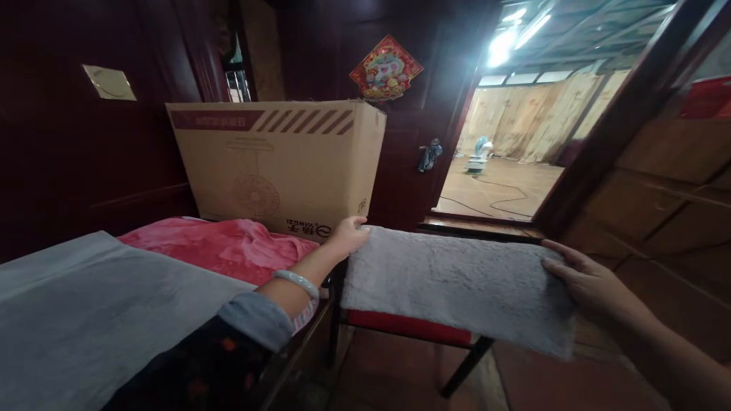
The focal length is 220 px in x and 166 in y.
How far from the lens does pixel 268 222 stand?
698mm

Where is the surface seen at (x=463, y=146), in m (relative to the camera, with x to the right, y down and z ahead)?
(2.443, -1.950, 6.336)

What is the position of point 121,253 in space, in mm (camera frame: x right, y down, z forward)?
(-638, 165, 481)

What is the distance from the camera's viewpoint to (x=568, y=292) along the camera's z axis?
335 mm

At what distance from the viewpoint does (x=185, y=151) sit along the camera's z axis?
64.7 centimetres

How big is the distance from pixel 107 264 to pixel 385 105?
1.736 m

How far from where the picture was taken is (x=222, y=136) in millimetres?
587

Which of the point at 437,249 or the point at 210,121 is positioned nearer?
the point at 437,249

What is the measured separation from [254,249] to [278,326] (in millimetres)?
428

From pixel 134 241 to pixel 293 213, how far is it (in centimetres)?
50.5

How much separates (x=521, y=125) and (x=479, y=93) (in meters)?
1.406

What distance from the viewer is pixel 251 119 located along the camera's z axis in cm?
55.0

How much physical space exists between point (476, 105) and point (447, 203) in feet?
13.902

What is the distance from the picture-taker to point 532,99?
503.2 centimetres

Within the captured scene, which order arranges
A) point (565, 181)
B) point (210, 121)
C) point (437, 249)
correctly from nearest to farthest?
point (437, 249)
point (210, 121)
point (565, 181)

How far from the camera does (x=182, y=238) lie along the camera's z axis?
0.581 meters

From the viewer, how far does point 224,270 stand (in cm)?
49.2

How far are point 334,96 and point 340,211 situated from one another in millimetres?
1404

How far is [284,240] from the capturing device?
633mm

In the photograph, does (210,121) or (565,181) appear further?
(565,181)

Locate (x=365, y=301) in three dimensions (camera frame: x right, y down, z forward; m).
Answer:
(-0.001, 0.212, 0.364)

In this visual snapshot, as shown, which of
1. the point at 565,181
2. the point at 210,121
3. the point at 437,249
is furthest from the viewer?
the point at 565,181
